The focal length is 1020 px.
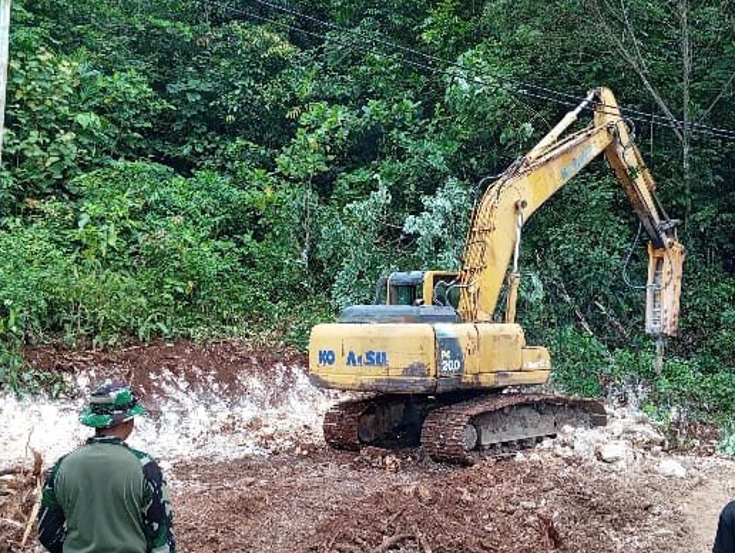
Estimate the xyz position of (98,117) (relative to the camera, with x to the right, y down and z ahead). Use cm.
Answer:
(-484, -287, 1885)

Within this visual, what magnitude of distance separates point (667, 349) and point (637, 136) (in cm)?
425

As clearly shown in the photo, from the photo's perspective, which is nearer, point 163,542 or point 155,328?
point 163,542

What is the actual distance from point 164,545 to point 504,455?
303 inches

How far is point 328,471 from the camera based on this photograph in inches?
432

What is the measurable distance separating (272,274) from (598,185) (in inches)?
246

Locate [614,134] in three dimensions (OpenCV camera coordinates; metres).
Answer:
(3.37, -1.93, 13.77)

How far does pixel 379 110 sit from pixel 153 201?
5.18 metres

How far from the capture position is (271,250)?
18.4 m

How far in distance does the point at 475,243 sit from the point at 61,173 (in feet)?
30.5

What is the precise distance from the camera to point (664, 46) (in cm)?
1850

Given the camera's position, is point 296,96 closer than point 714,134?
No

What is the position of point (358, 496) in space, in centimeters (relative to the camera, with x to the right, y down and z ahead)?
(-8, 207, 964)

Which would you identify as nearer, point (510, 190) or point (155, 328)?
point (510, 190)

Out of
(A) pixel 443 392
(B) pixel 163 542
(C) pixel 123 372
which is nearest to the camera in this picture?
(B) pixel 163 542

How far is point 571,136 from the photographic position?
13.5 metres

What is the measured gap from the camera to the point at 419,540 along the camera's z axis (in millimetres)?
8165

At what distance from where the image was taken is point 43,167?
17790 mm

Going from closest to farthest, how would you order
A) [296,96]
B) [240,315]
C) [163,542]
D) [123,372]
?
[163,542] → [123,372] → [240,315] → [296,96]

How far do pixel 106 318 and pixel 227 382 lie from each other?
1964mm

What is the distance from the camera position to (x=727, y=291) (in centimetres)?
1808

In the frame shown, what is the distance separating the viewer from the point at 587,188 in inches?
739

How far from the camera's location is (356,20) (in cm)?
2353
